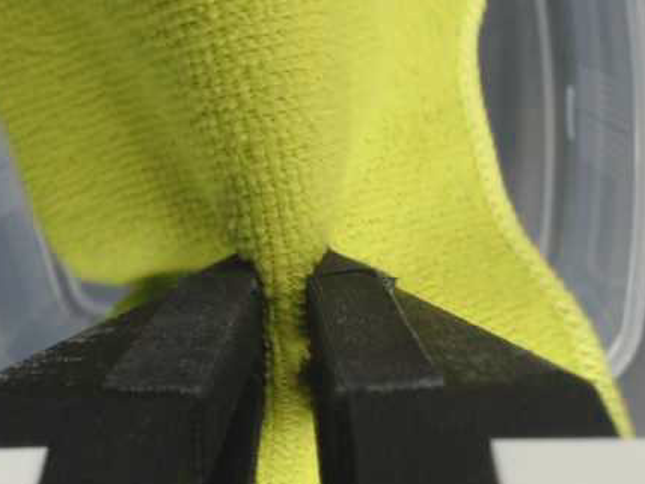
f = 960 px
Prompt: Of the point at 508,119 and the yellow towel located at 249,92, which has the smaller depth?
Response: the yellow towel located at 249,92

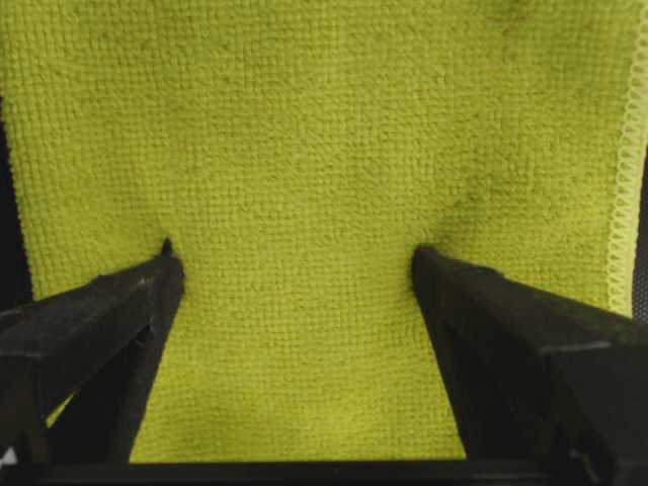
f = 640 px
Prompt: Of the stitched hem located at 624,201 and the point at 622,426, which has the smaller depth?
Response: the point at 622,426

